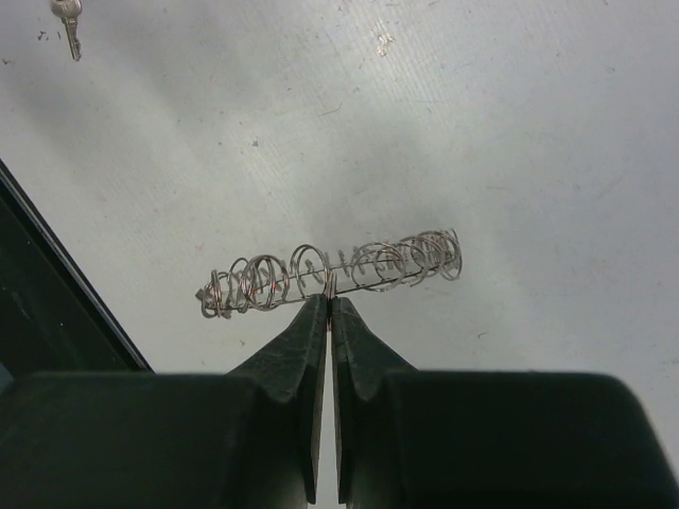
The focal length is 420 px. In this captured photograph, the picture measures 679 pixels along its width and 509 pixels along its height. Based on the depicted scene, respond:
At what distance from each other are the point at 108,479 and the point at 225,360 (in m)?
0.412

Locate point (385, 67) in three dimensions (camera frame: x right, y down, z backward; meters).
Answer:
(0.037, -0.142, -0.318)

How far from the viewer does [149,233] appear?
0.388 meters

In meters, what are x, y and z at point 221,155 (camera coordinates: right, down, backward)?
(-0.099, -0.083, -0.356)

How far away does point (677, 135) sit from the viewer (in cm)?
30.6

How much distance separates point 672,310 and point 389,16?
330mm

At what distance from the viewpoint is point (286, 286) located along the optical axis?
38.1cm

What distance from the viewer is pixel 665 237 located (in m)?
0.328

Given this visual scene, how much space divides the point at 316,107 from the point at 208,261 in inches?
6.70

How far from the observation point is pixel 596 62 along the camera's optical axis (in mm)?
299

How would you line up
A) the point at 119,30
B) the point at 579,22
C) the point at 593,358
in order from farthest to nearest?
1. the point at 593,358
2. the point at 119,30
3. the point at 579,22

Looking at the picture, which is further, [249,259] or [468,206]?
[249,259]

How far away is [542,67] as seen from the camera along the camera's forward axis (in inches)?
11.97

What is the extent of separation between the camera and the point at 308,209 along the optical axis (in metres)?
0.360

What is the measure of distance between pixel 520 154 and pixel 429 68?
97 millimetres

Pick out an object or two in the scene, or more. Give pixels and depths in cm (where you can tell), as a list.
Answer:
- silver key blade [69,21]: 33.8 cm
- keyring [334,270]

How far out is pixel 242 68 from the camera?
1.090 feet

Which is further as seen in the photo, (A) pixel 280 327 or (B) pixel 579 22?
(A) pixel 280 327
